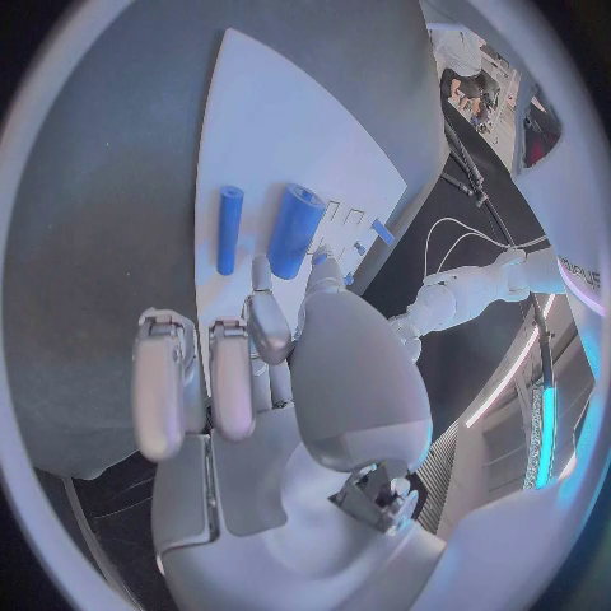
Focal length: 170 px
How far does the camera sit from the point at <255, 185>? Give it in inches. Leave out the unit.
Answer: 4.1
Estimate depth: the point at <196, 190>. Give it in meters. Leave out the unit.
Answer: 0.079
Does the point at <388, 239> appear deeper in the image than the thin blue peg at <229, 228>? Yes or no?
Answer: yes
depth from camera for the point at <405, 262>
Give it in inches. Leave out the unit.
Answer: 28.1
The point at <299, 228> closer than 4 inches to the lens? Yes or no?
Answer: no
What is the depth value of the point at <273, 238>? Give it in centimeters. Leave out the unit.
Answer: 13.7
